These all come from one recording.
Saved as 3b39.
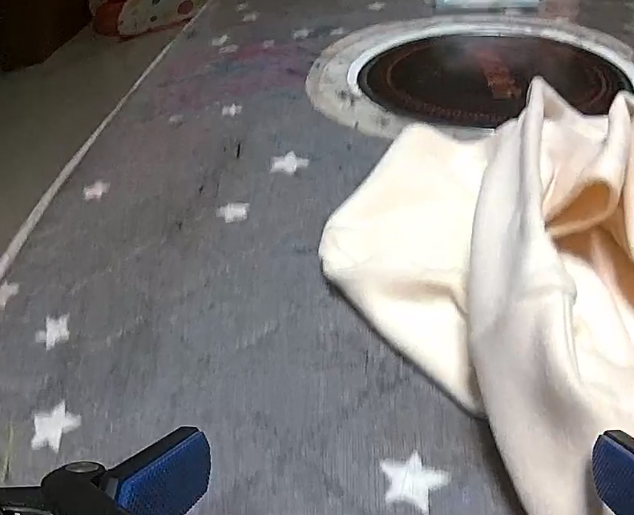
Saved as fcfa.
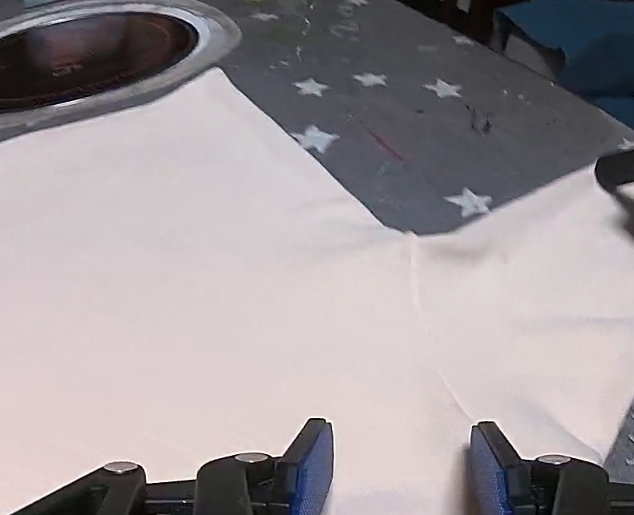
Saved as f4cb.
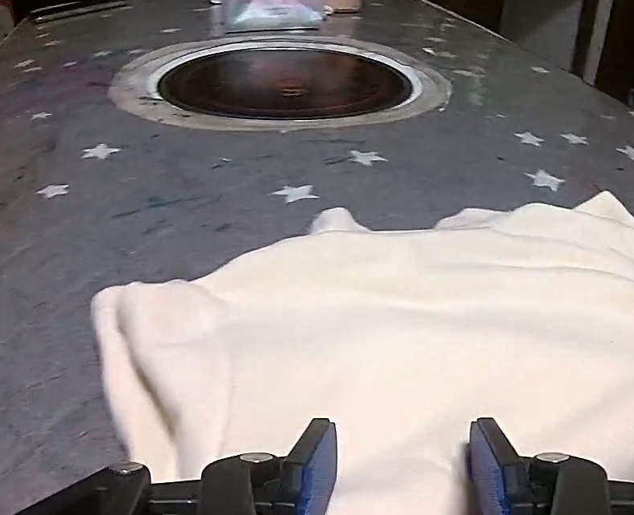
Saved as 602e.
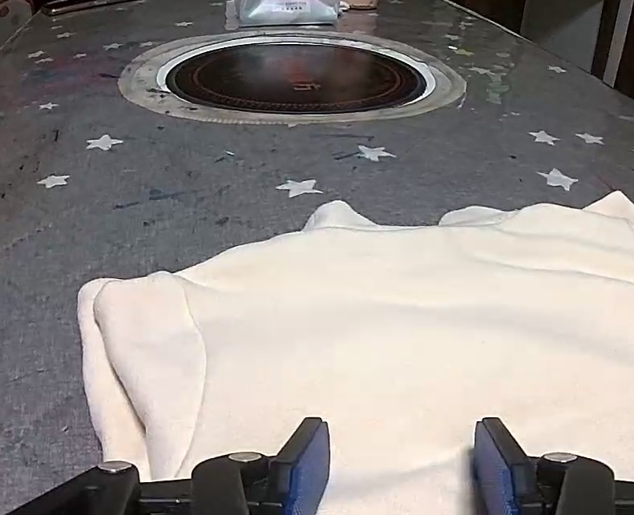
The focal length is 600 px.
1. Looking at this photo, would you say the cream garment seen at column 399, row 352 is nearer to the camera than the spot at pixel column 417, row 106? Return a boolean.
True
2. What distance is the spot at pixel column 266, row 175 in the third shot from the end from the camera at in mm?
286 millimeters.
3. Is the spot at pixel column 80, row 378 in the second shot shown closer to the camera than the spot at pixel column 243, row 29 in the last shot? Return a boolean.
True
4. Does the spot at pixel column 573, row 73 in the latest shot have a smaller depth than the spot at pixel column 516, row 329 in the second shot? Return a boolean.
False
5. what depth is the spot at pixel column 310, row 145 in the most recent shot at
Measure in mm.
385 millimeters.
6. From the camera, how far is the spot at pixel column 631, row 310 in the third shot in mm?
214 millimeters.
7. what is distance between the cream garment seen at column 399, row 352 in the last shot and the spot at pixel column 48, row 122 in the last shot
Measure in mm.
360 millimeters.
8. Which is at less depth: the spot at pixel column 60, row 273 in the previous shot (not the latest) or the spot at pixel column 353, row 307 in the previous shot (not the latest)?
The spot at pixel column 353, row 307 in the previous shot (not the latest).
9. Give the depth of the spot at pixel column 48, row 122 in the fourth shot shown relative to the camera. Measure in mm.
421 millimeters.
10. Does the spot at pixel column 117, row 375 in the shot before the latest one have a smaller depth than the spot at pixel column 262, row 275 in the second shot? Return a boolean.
True
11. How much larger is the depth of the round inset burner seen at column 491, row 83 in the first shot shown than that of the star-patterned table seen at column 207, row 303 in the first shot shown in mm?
177 millimeters.
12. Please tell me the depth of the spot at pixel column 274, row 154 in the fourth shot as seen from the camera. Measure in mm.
369 millimeters.
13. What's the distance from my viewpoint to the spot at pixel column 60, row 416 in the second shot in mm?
175 millimeters.
